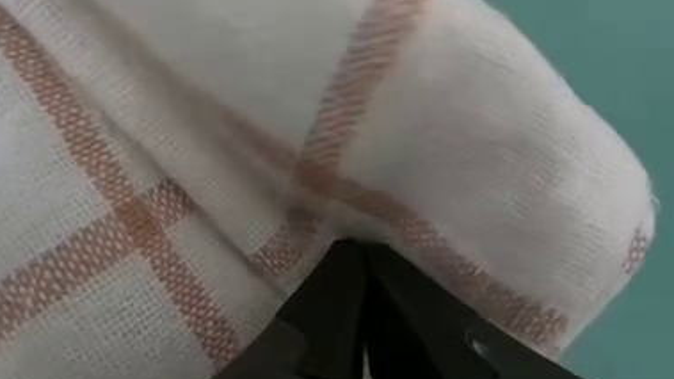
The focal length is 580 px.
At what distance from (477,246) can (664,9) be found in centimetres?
14.1

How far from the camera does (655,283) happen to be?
182mm

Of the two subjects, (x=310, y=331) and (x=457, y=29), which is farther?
(x=457, y=29)

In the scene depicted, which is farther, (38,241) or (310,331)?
(38,241)

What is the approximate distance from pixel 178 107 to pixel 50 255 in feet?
0.115

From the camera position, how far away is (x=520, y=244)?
109 mm

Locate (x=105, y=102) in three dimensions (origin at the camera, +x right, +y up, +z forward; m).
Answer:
(-0.043, 0.016, 0.103)

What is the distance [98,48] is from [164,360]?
0.193ft

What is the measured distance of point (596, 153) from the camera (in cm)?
10.7

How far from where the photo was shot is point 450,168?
0.107 metres

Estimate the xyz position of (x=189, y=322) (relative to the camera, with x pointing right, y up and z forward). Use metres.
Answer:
(-0.028, -0.025, 0.109)

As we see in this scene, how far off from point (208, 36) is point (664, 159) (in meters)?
0.158

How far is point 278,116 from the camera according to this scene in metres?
0.107

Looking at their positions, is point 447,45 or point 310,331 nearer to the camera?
point 310,331

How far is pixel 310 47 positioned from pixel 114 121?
1.53 inches

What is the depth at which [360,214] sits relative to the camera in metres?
0.115

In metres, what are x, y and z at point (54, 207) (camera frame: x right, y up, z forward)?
(-0.051, -0.003, 0.101)

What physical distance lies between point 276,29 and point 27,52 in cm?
4.5

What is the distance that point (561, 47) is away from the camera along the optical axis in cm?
16.7

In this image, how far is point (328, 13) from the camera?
0.100 m

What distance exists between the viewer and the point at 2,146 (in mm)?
98
